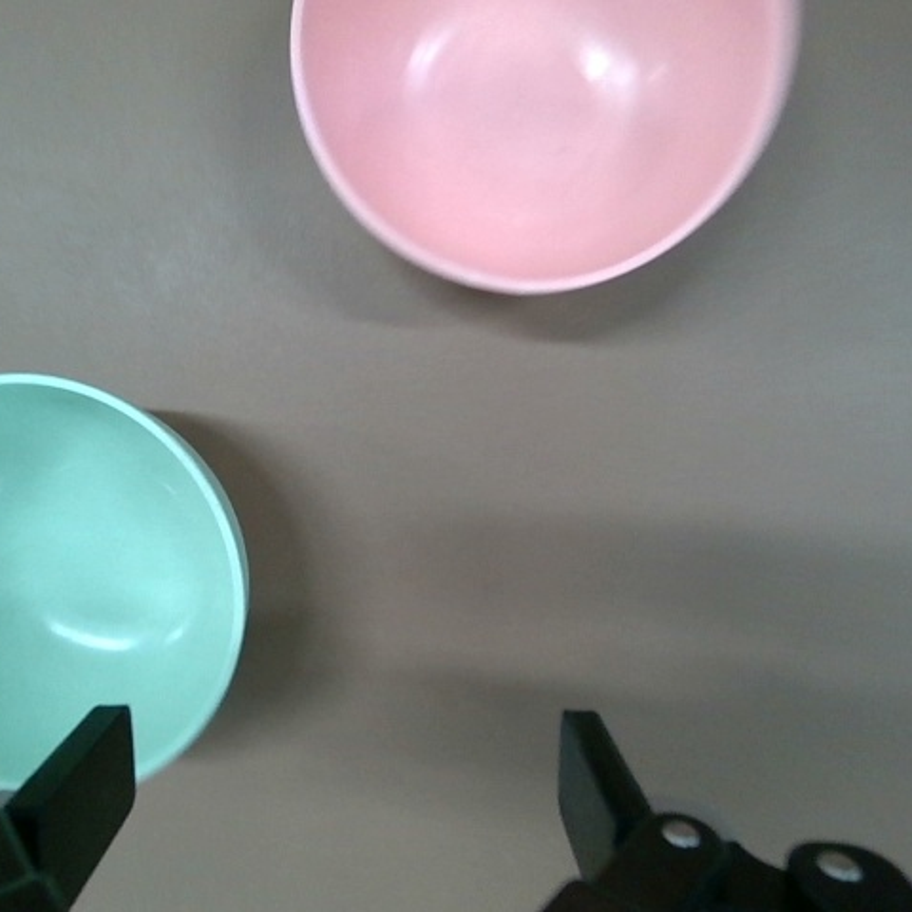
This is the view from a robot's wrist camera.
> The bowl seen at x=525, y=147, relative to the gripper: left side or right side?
Confirmed: right.
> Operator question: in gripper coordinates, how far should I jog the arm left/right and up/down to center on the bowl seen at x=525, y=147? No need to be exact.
Shift 5 centimetres right and 15 centimetres up.
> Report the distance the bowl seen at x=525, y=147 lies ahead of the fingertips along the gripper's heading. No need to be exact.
Around 10 centimetres to go.
